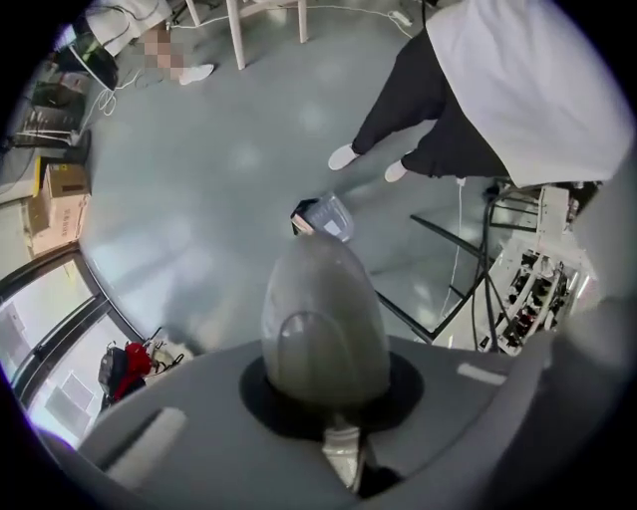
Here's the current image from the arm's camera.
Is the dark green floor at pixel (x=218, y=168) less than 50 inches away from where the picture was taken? Yes
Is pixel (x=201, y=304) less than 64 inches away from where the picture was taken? Yes
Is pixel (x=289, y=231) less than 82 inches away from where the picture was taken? Yes
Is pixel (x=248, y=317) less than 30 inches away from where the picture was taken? No
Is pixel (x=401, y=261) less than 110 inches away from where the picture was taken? Yes
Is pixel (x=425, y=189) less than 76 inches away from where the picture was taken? Yes
